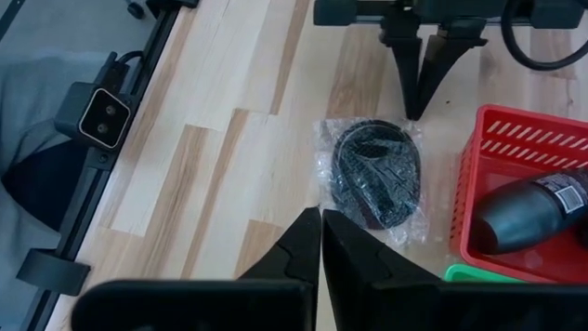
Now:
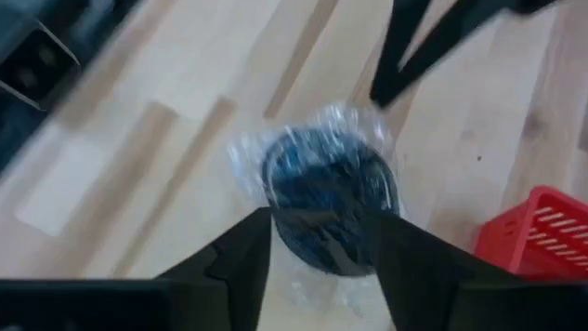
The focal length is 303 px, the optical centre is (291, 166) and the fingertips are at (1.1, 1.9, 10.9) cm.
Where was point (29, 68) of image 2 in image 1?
[100, 121]
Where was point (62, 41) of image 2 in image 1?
[117, 97]
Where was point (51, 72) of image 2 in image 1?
[115, 121]
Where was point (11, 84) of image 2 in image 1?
[92, 134]
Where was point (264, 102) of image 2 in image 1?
[268, 104]
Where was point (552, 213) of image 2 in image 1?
[502, 125]
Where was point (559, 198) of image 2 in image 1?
[502, 111]
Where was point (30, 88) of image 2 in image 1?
[104, 136]
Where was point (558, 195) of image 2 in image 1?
[501, 109]
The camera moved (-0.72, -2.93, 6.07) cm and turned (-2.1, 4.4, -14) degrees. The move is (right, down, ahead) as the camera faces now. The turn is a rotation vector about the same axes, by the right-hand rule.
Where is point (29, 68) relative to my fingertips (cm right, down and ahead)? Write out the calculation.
Same point in image 1: (100, 121)
Lens distortion: small
With the camera's turn undone = (100, 121) rotated by (2.1, -4.4, 14) degrees = (83, 56)
Shift in x = 83 - 29 = 54 px
Pixels from centre = 83 - 291 = -208 px
Depth = (focal length × move right - pixels from centre × move ahead) / shift = (303 × (-0.72) - (-208) × 6.07) / 54 = (-218.16 - (-1262.56)) / 54 = 1044.4 / 54 = 19.3 cm
Right of the camera ≈ -16.9 cm
Down from the camera ≈ -6.4 cm
Offset = (right, down, depth) - fingertips = (-16.9, -6.4, 19.3) - (1.1, 1.9, 10.9) = (-18.0, -8.3, 8.4) cm
Between the fingers? no
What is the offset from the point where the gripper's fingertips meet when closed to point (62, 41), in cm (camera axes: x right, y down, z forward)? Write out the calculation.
Same point in image 1: (117, 97)
Lens distortion: small
With the camera's turn undone = (117, 97) rotated by (2.1, -4.4, 14) degrees = (108, 36)
Shift in x = 108 - 62 = 46 px
Pixels from centre = 108 - 291 = -183 px
Depth = (focal length × move right - pixels from centre × move ahead) / shift = (303 × (-0.72) - (-183) × 6.07) / 46 = (-218.16 - (-1110.81)) / 46 = 892.65 / 46 = 19.4 cm
Right of the camera ≈ -14.9 cm
Down from the camera ≈ -8.1 cm
Offset = (right, down, depth) - fingertips = (-14.9, -8.1, 19.4) - (1.1, 1.9, 10.9) = (-16.0, -10.0, 8.5) cm
Between the fingers? no
